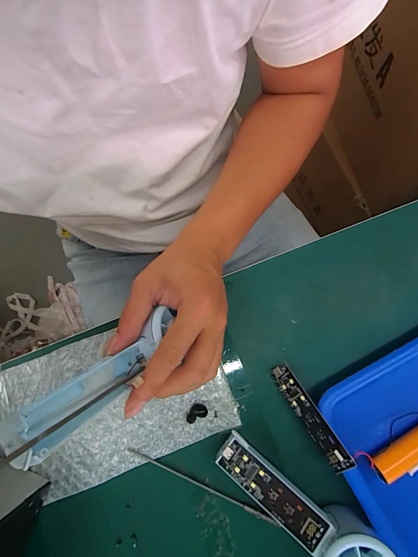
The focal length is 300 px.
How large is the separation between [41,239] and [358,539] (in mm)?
1156

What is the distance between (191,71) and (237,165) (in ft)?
0.328

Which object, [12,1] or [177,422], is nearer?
[12,1]

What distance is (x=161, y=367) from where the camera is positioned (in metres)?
0.202

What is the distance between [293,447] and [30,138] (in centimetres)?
34.5

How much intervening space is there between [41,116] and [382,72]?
522 mm

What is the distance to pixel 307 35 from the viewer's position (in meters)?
0.246

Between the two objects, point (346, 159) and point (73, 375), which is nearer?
point (73, 375)

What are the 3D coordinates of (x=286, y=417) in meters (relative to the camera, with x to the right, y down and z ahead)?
(0.073, 0.132, 0.286)

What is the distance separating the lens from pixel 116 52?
19.8 cm

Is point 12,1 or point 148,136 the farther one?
point 148,136

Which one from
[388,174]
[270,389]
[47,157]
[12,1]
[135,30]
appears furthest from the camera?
[388,174]

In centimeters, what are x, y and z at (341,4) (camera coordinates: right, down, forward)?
(10.1, -20.9, 23.1)

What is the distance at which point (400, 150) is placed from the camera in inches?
19.66

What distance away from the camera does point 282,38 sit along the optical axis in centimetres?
24.8

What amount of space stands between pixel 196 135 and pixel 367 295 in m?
0.233

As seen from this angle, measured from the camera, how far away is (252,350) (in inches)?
11.63

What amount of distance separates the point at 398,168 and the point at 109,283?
521mm

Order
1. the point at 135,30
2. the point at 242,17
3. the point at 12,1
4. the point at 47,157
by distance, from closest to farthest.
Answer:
1. the point at 12,1
2. the point at 135,30
3. the point at 242,17
4. the point at 47,157

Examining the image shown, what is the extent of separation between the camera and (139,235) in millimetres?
378

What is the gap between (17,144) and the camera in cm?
23.6

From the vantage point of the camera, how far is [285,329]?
0.984 feet

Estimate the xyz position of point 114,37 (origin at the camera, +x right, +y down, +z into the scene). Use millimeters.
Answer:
(-59, -151, 189)
